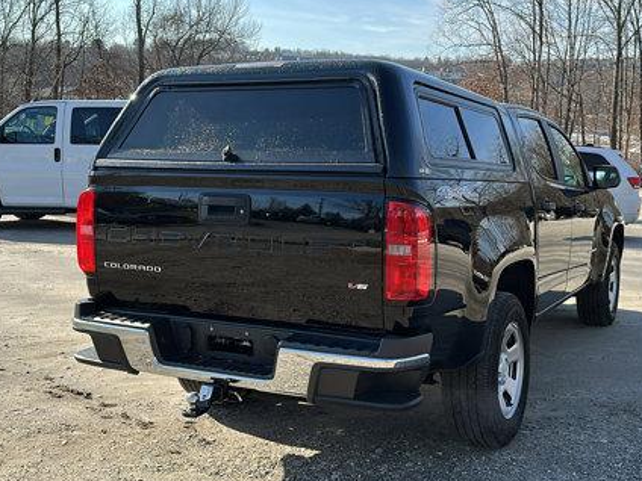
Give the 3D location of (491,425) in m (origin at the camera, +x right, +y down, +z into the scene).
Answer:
(0.88, 0.96, 3.88)

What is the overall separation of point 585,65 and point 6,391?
58.1 meters

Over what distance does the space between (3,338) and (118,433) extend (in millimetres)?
2561

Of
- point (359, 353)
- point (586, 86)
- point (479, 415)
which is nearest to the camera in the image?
point (359, 353)

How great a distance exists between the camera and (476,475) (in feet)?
12.3

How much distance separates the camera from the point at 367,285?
10.9 feet

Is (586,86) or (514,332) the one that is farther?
(586,86)

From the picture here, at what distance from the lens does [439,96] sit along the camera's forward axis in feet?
12.9

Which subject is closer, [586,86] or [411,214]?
[411,214]

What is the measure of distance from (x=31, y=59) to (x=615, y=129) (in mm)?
38788

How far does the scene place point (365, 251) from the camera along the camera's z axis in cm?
331

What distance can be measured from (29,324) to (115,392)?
2242 millimetres

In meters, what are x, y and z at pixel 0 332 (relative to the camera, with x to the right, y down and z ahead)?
(-2.71, 0.78, 6.64)

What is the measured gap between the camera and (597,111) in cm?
7056

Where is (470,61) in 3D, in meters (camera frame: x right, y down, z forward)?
(9.85, -11.86, 49.53)

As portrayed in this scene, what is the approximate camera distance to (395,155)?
3.34 m

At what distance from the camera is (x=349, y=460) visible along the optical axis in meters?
3.95

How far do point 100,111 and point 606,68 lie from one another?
182 feet

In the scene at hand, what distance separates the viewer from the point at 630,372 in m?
5.53

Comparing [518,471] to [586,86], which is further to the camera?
[586,86]

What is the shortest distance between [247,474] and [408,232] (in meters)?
1.51

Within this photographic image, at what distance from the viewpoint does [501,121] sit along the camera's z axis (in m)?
4.78

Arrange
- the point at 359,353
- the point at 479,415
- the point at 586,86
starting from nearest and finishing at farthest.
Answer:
the point at 359,353 < the point at 479,415 < the point at 586,86
